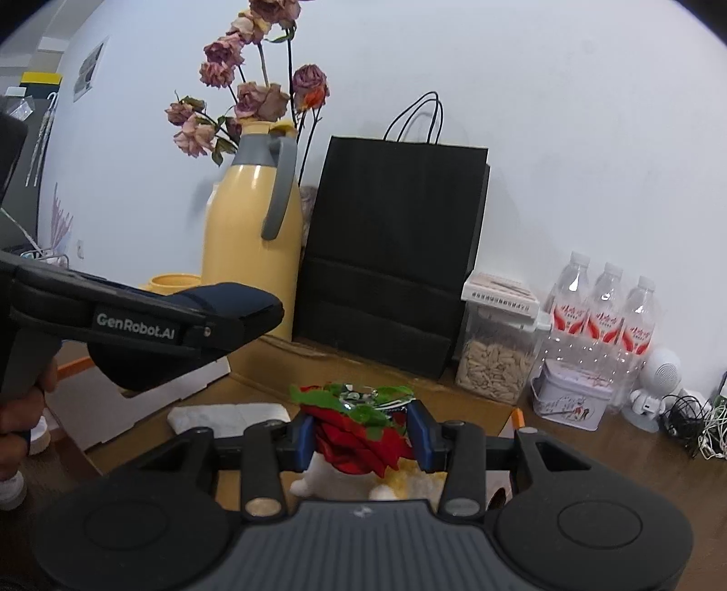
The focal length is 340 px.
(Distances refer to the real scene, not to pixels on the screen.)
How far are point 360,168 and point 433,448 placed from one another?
463 millimetres

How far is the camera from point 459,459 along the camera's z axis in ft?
0.25

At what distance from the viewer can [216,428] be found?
267 millimetres

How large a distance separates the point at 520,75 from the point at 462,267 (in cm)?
37.9

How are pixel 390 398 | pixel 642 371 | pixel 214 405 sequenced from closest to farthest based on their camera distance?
pixel 390 398, pixel 214 405, pixel 642 371

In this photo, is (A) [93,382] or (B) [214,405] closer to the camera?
(A) [93,382]

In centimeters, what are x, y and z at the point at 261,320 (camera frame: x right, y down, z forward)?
(-6.8, -0.5, 21.8)

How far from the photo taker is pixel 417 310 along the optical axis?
18.28 inches

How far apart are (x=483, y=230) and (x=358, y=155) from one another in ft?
0.76

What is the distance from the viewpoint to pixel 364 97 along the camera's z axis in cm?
52.8

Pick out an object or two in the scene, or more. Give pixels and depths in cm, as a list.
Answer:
- box [454,400]: 28.5 cm
- white cloth [226,416]: 28.8 cm

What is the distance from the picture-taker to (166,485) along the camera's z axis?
5.6 centimetres

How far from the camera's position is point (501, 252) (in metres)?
0.51

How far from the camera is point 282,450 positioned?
9.2 centimetres

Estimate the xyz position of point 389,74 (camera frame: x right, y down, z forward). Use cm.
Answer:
(4.7, -47.2, 49.8)

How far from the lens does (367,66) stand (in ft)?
1.67

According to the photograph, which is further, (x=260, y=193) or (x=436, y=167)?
(x=436, y=167)

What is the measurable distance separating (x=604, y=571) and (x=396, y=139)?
0.62 m
